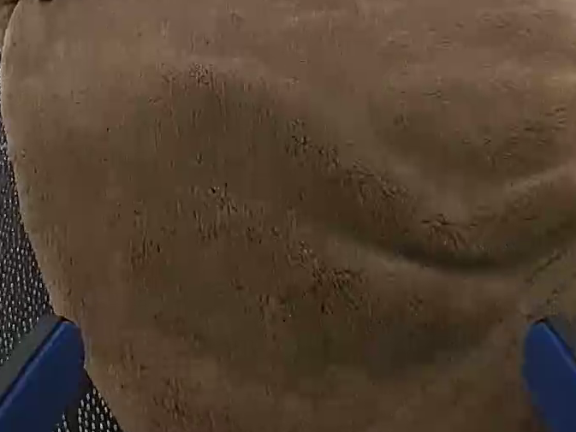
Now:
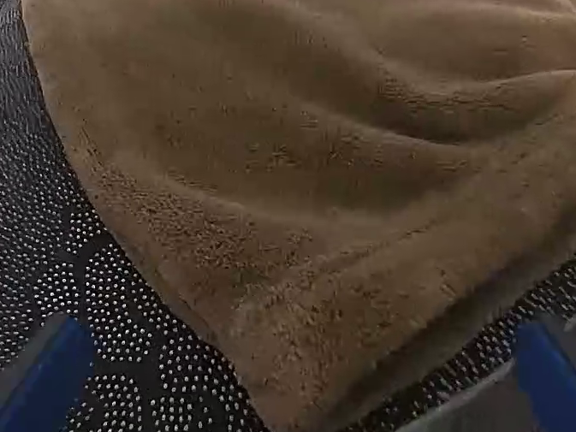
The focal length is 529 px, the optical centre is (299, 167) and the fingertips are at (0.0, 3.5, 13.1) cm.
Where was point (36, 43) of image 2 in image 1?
[14, 145]
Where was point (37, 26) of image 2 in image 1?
[15, 123]
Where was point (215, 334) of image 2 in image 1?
out of view
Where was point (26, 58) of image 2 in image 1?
[9, 157]
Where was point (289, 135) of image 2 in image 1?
[279, 271]
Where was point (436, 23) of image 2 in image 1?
[452, 96]
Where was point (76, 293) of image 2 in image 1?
out of view
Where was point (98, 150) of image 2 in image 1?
[73, 288]
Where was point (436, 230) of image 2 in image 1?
[450, 409]
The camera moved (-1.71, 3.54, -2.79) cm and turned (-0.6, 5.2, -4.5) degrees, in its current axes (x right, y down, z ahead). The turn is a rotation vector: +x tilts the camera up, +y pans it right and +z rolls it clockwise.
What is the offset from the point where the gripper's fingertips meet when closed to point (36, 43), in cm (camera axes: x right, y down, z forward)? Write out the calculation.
Same point in image 1: (14, 145)
Lens distortion: large, but it mostly cancels out here
With the camera's turn undone = (14, 145) rotated by (0.6, -5.2, 4.5) degrees = (-48, 113)
Shift in x = -48 − 36 = -84 px
Pixels from centre = -48 − 299 = -347 px
Depth = (focal length × move right − pixels from centre × move ahead) / shift = (529 × (-1.71) − (-347) × (-2.79)) / (-84) = (-904.59 − 968.13) / (-84) = -1872.72 / (-84) = 22.3 cm
Right of the camera ≈ -12.5 cm
Down from the camera ≈ -5.9 cm
From the fingertips = (right, down, depth) − fingertips = (-12.5, -5.9, 22.3) − (0.0, 3.5, 13.1) = (-12.5, -9.4, 9.2) cm
Between the fingers? no
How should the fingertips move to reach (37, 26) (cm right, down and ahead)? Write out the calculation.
Same point in image 1: (15, 123)
Lens distortion: large, but it mostly cancels out here
With the camera's turn undone = (15, 123) rotated by (0.6, -5.2, 4.5) degrees = (-46, 89)
Shift in x = -46 − 37 = -83 px
Pixels from centre = -46 − 299 = -345 px
Depth = (focal length × move right − pixels from centre × move ahead) / shift = (529 × (-1.71) − (-345) × (-2.79)) / (-83) = (-904.59 − 962.55) / (-83) = -1867.14 / (-83) = 22.5 cm
Right of the camera ≈ -12.6 cm
Down from the camera ≈ -6.8 cm
From the fingertips = (right, down, depth) − fingertips = (-12.6, -6.8, 22.5) − (0.0, 3.5, 13.1) = (-12.6, -10.3, 9.4) cm
Between the fingers? no
